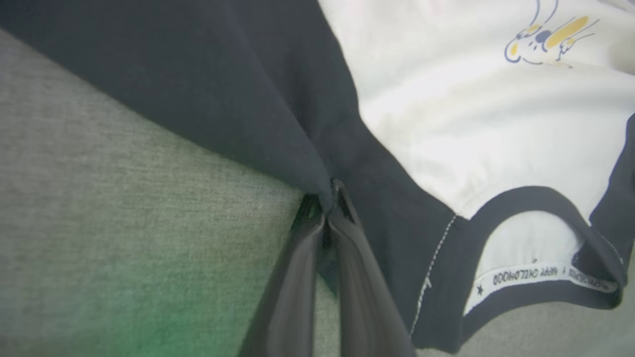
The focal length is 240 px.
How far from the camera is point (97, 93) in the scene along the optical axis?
68 millimetres

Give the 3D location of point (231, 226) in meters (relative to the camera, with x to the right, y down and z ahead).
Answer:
(-0.028, 0.019, 0.079)

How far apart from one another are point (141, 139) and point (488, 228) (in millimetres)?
163

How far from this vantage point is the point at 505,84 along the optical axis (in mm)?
134

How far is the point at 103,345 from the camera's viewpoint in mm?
70

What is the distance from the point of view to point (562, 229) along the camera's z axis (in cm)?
14.9

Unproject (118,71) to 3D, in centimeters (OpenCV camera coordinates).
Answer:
(-6.0, -2.9, 7.1)

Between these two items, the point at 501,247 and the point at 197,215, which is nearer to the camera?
the point at 197,215

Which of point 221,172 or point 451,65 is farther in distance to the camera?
point 451,65

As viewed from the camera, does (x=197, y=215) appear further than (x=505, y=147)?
No

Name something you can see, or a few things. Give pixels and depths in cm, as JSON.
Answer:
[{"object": "garment", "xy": [446, 113], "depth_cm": 12.1}]

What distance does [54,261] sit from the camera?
6.5 centimetres

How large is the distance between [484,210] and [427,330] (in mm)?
70

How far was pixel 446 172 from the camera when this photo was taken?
122 mm

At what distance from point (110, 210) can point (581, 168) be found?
0.254 meters

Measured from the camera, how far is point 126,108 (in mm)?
70

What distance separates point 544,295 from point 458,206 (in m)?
0.089

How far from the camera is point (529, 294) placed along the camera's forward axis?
136mm
